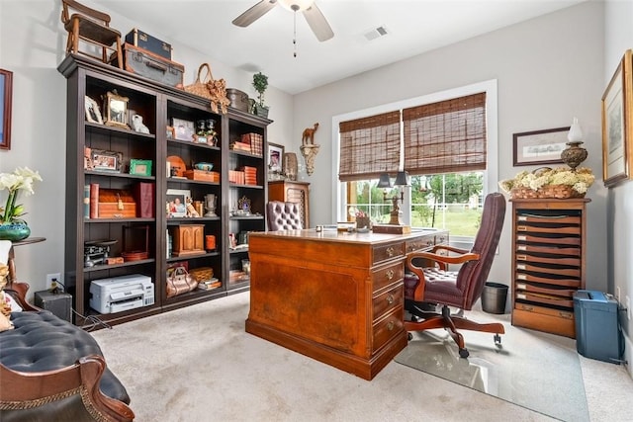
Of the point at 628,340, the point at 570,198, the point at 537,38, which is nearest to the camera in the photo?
the point at 628,340

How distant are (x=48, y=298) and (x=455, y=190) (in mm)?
4207

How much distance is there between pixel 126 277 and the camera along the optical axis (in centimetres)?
307

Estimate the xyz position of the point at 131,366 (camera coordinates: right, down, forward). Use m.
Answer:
(-1.23, 1.03, 2.01)

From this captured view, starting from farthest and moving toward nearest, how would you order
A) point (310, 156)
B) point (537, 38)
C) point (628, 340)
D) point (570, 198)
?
point (310, 156) → point (537, 38) → point (570, 198) → point (628, 340)

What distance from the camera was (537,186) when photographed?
2.67 metres

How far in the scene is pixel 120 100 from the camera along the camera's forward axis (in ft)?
9.52

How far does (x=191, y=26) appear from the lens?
3375mm

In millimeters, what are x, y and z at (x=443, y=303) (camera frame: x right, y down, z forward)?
(926, 677, 2205)

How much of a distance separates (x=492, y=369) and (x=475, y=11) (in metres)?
3.32

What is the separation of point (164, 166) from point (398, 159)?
114 inches

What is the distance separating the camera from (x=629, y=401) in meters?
1.69

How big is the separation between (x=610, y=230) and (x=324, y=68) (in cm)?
376

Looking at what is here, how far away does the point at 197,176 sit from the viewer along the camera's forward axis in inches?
138

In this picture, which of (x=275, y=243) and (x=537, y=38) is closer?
(x=275, y=243)

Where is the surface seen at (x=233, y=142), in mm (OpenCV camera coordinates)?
(-1151, -951, 4219)

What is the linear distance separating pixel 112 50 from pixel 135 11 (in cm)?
49

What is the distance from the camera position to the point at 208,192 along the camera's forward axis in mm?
3910

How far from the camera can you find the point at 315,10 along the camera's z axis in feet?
8.04

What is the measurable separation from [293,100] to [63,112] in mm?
3388

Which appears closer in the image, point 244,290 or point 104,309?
point 104,309

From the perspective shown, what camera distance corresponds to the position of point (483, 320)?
2.91 m
